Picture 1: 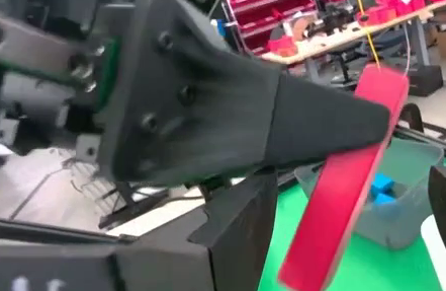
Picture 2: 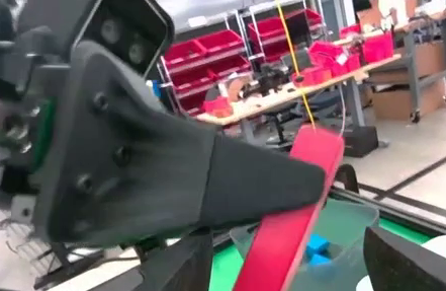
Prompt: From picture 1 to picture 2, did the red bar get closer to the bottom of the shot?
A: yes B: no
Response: A: yes

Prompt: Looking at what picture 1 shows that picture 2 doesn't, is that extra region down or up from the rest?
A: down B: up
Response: A: down

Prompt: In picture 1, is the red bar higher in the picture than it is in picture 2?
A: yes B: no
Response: A: yes

